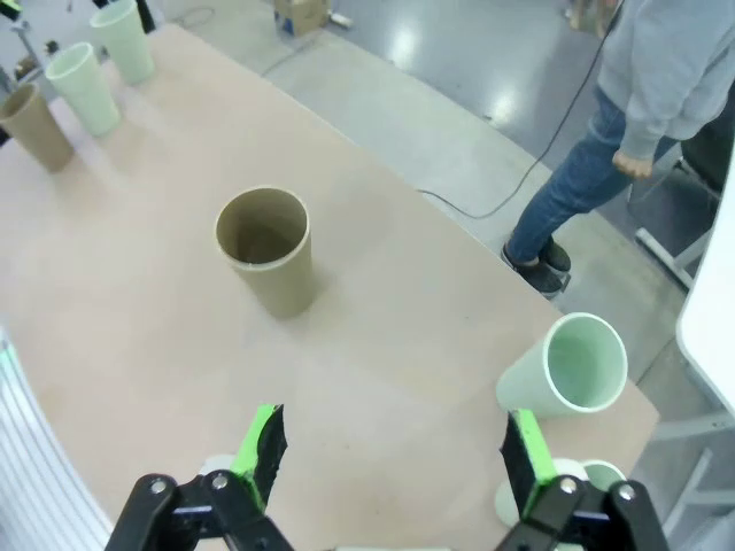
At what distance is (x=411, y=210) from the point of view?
546 mm

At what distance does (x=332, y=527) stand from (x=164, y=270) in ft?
1.255

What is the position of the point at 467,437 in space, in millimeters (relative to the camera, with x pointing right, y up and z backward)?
(113, -169, -437)

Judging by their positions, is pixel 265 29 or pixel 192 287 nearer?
pixel 192 287

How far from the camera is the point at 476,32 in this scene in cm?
210.9

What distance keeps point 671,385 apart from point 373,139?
164.8cm

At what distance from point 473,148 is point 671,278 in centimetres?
108.9

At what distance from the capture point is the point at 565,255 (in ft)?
4.651

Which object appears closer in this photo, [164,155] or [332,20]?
[164,155]

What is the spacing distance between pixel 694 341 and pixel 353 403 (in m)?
0.525

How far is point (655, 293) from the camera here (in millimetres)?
1480

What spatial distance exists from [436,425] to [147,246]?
1.463 ft

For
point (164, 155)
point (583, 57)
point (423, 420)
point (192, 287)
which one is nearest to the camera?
point (423, 420)

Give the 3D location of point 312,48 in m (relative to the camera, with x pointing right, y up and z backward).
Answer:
(-0.302, 1.316, -1.992)

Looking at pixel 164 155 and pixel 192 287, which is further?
pixel 164 155

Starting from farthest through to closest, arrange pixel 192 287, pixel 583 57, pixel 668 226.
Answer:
pixel 583 57 > pixel 668 226 > pixel 192 287

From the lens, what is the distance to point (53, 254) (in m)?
0.509

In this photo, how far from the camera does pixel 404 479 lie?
1.373ft

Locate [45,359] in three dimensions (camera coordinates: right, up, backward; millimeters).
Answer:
(-454, -101, -449)

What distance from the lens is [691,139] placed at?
4.329 feet

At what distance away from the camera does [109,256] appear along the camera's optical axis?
1.673ft

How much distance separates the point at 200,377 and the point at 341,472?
0.650 ft

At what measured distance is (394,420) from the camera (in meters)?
0.443
